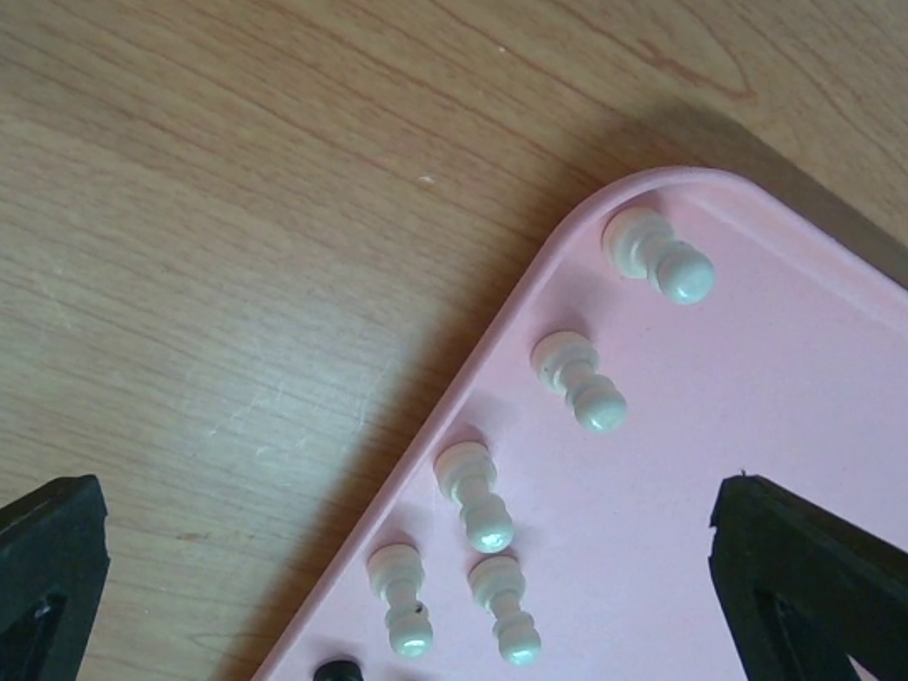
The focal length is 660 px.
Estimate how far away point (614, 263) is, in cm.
15.5
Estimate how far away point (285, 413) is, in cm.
16.5
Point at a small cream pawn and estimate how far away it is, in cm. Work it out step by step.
Pixel: (465, 469)
Edge pixels: (455, 445), (495, 552)
Apparent size = √((495 − 455)² + (552 − 445)²) = 114 px
Physical size ≈ 2.8 cm
Distance = focal length × physical size / apparent size = 660 × 2.8 / 114 = 16.2 cm
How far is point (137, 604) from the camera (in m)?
0.182
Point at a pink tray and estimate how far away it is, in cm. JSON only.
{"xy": [802, 378], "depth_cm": 18.7}
